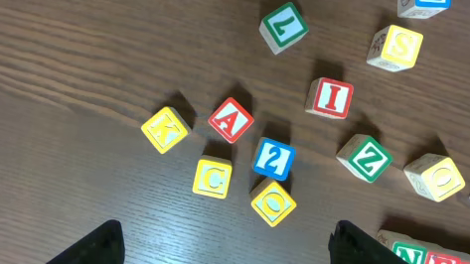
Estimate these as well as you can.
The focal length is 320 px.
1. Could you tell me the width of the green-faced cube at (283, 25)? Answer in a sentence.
I'd put it at 3.6 cm.
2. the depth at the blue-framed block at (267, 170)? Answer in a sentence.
The camera is 27.6 cm from the blue-framed block at (267, 170).
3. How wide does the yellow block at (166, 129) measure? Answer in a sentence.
I'd put it at 3.3 cm.
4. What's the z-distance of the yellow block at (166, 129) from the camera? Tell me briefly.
27.6 cm, roughly.
